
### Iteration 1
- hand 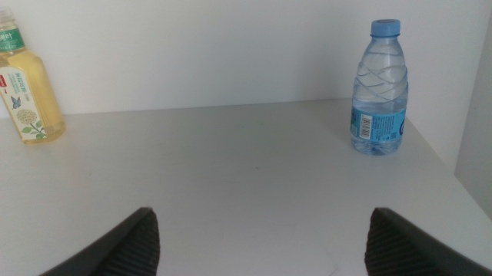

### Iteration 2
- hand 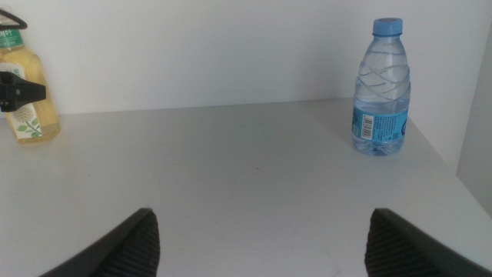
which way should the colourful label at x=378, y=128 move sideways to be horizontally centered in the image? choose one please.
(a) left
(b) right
a
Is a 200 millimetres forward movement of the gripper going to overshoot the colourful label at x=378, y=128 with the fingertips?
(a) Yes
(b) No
b
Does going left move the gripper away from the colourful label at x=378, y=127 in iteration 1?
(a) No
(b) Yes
b
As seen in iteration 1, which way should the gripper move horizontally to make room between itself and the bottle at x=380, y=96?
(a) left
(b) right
a
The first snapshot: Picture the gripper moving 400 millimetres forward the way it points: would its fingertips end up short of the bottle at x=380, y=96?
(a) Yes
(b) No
b
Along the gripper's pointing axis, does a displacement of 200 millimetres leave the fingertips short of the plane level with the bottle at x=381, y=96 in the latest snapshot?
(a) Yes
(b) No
a
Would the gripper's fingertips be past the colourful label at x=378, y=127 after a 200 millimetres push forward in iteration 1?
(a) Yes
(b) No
b
